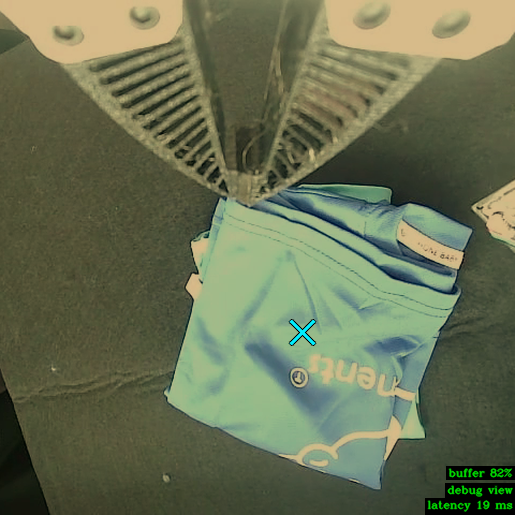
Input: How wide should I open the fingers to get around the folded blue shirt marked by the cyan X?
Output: The estimated width of the folded blue shirt marked by the cyan X is 6.7 in.
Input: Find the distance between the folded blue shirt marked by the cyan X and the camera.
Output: The camera sees the folded blue shirt marked by the cyan X at a depth of 12.7 in.
